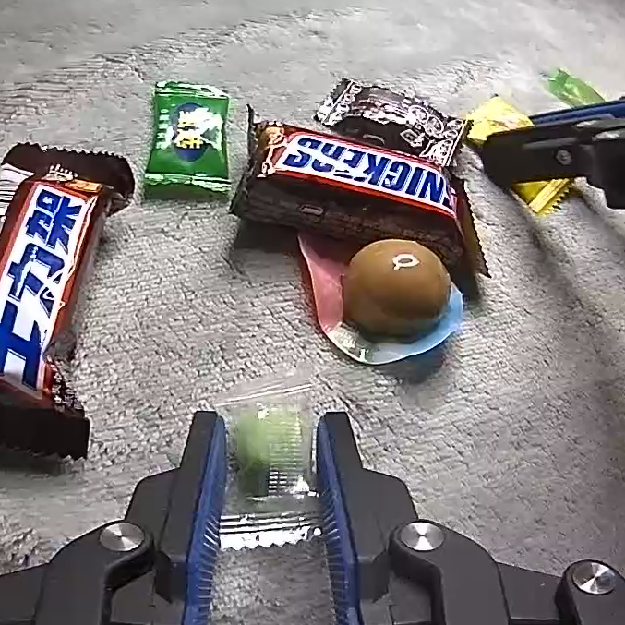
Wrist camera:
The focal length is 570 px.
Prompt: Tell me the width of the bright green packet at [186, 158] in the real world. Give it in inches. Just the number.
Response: 0.9

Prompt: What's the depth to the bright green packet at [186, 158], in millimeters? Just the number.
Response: 166

